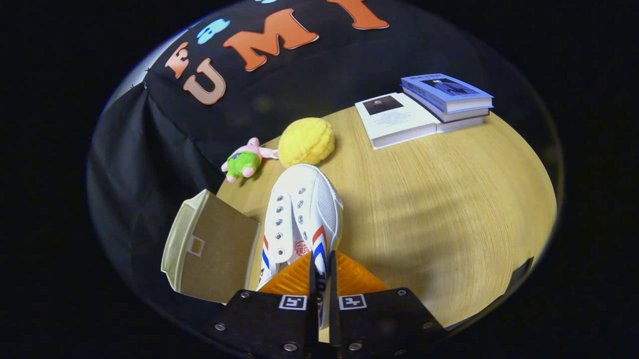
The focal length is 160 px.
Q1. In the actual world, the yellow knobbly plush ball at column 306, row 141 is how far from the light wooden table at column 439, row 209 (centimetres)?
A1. 31.5 cm

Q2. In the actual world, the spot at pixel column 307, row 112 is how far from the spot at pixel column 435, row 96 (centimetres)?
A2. 57.2 cm

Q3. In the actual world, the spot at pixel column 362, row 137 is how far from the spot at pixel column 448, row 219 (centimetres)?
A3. 30.1 cm

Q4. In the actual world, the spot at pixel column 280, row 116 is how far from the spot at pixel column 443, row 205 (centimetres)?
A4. 77.9 cm

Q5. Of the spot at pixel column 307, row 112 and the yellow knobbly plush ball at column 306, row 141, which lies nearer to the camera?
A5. The yellow knobbly plush ball at column 306, row 141

